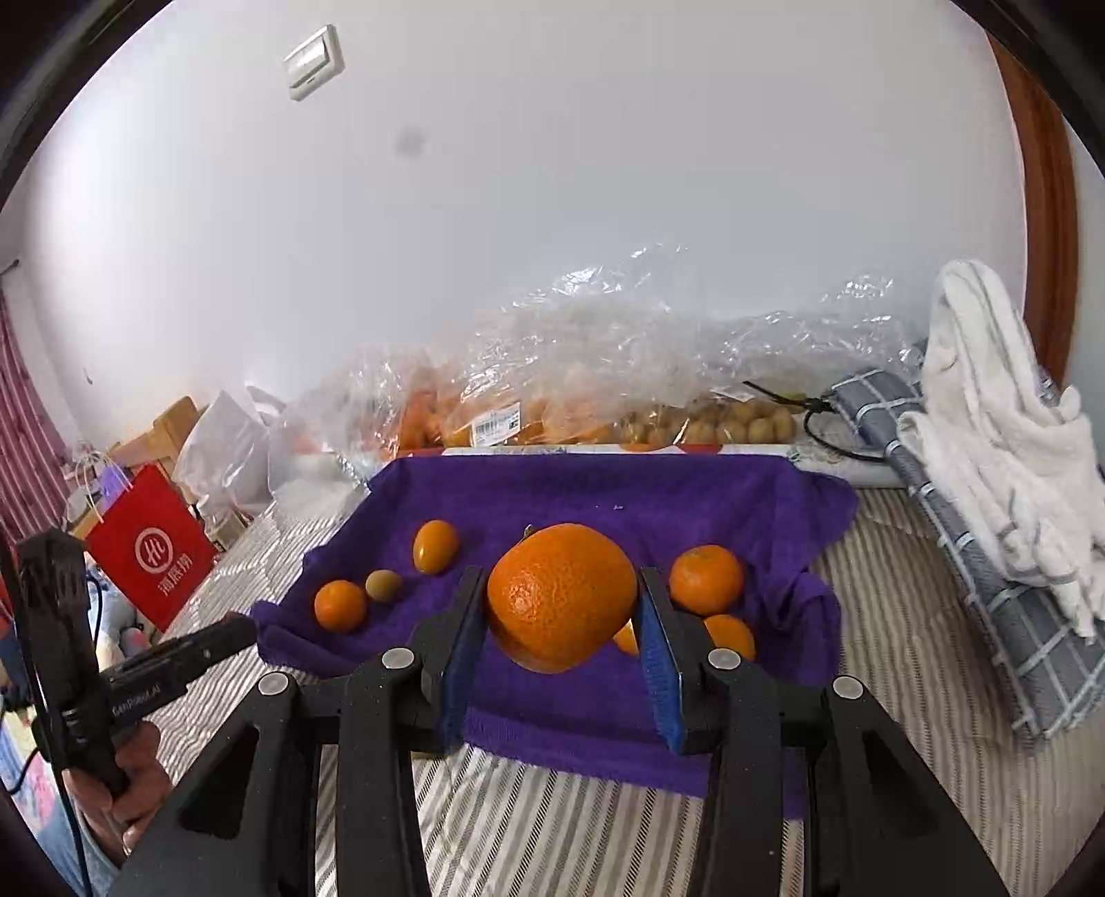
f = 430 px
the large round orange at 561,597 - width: 4 centimeters
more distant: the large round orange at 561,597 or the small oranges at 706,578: the small oranges
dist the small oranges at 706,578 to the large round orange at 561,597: 14 centimeters
